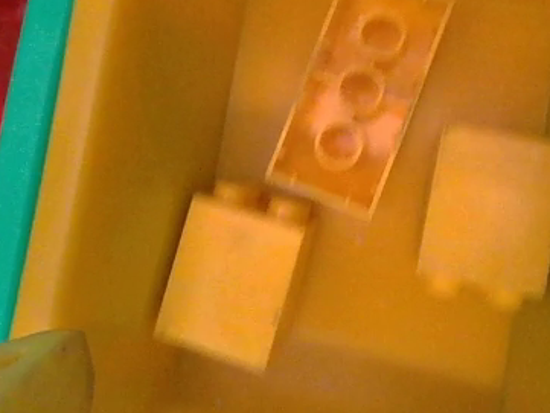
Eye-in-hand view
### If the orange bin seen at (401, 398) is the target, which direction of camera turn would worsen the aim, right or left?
Left

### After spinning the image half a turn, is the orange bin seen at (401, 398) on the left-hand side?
Yes

